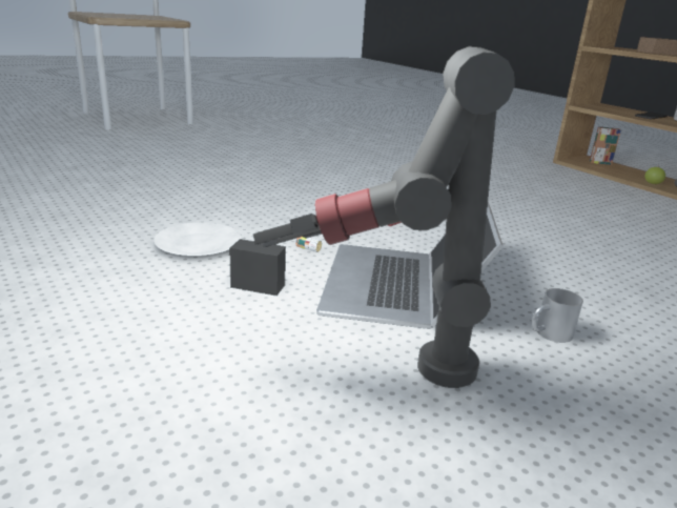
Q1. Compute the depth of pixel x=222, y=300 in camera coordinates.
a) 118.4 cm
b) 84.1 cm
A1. a

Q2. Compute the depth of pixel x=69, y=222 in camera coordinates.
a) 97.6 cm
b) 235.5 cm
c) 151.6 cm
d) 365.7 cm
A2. c

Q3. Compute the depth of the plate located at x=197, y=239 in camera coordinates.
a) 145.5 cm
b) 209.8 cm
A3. a

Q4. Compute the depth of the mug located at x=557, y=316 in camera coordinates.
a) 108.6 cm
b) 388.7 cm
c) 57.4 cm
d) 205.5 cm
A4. a

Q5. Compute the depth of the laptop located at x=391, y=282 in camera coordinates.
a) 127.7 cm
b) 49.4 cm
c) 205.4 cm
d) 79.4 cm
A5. a

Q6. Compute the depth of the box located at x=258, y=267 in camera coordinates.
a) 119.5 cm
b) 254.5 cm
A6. a

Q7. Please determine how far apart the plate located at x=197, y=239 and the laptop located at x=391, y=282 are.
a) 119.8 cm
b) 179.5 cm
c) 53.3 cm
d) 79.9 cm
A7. c

